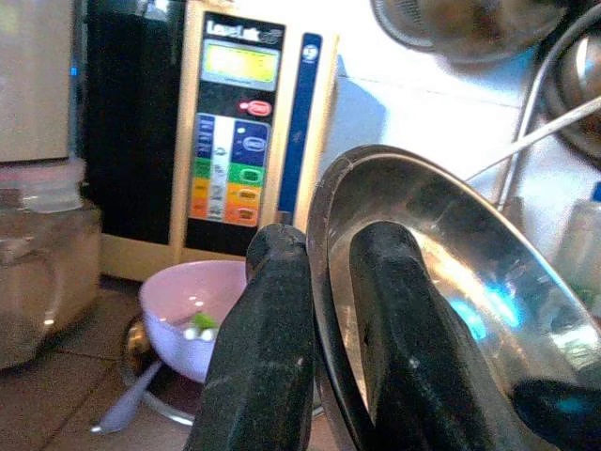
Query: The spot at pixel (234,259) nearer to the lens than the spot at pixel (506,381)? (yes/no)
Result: no
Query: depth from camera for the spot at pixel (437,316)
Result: 6.5 cm
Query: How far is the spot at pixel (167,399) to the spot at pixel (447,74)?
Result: 48.1 cm
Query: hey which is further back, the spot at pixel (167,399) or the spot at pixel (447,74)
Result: the spot at pixel (447,74)
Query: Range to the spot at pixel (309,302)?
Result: 7.2 cm
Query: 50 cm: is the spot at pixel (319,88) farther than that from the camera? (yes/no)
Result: no
